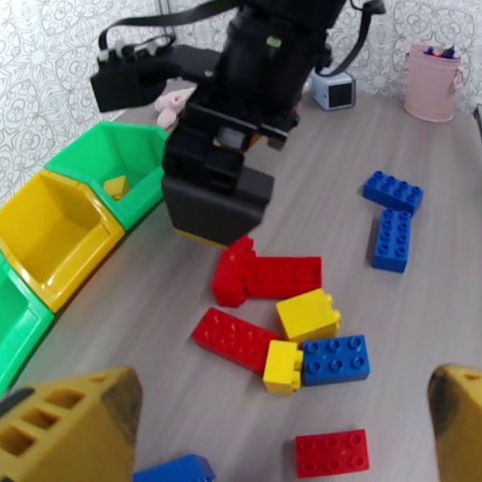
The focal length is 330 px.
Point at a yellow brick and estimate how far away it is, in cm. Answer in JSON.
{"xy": [308, 314], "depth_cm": 24.0}
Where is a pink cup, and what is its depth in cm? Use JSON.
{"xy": [431, 79], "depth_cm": 43.6}
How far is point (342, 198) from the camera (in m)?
0.370
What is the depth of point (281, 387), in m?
0.213
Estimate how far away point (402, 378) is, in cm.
22.4
